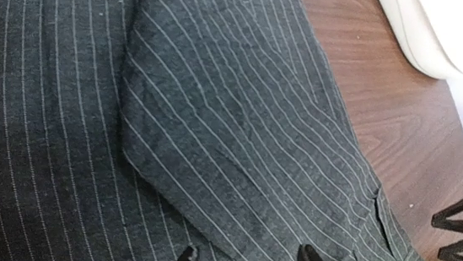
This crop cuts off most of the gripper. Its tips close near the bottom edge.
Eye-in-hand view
Question: You're looking through the wrist camera. How would you move to aim straight at the sleeve near (240, 127)? No need to be exact. Reply in plain English.
Answer: Lining the jaws up with the sleeve near (240, 127) requires a translation of 7 mm to the left and 1 mm up.

Question: how far ahead along the gripper direction is the sleeve near (240, 127)
No need to be exact. Reply in plain English.
Answer: The along-axis distance from the fingertips to the sleeve near (240, 127) works out to 100 mm.

